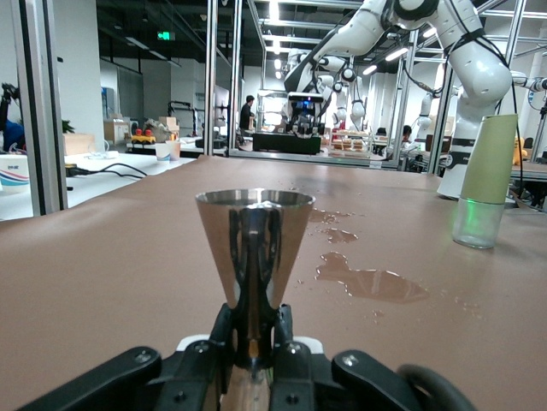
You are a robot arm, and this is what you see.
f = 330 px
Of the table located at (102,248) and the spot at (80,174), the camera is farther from the spot at (80,174).
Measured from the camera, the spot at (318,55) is 44.8 inches away.
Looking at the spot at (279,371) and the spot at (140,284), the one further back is the spot at (140,284).
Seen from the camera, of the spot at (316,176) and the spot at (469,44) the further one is the spot at (316,176).
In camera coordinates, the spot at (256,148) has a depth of 91.0 inches.
